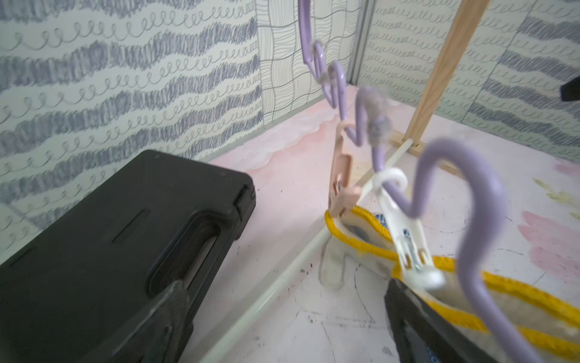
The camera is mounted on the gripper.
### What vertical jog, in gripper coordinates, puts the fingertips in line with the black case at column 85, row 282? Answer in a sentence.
It's 0.073 meters down.

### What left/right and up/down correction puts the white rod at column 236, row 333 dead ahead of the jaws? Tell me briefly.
Approximately 0.051 meters left and 0.140 meters down.

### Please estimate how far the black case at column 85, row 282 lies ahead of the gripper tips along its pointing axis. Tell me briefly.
Something like 0.059 meters.

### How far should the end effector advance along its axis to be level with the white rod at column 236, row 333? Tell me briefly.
Looks like 0.056 meters.

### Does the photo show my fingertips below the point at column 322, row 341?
No.

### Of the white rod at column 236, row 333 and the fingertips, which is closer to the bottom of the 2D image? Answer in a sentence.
The white rod at column 236, row 333 is nearer the bottom of the 2D image than the fingertips.

